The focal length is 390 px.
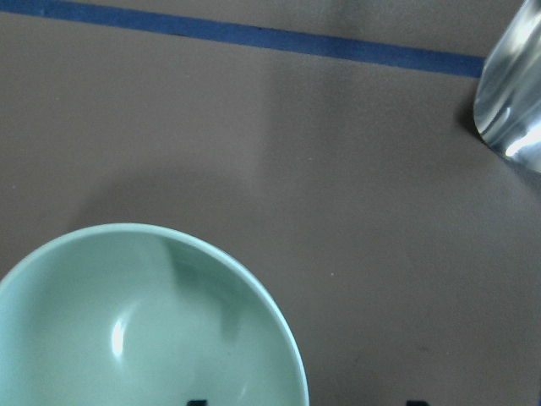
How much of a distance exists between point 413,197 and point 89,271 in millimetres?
157

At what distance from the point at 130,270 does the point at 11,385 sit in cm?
6.8

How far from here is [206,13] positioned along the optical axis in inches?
7.83

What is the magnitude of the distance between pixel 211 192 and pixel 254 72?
0.211ft

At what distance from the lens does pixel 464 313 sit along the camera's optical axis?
19.0 cm

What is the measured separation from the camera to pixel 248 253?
199 mm

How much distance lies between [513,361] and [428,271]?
0.194 ft

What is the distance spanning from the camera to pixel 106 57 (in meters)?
0.204

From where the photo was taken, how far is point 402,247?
0.631ft

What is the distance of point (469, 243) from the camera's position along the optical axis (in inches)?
7.45

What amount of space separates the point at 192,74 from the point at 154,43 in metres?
0.026

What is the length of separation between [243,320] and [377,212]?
8.5cm

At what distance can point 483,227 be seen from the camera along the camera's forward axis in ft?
0.618

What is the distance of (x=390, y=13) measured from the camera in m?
0.190

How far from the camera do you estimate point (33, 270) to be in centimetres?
16.3

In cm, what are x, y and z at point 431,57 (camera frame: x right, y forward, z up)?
(7.7, 18.9, 7.0)

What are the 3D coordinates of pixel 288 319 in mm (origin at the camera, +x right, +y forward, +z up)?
(9, 198, -60)

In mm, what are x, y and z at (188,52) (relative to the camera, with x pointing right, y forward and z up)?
(-43, 200, 77)
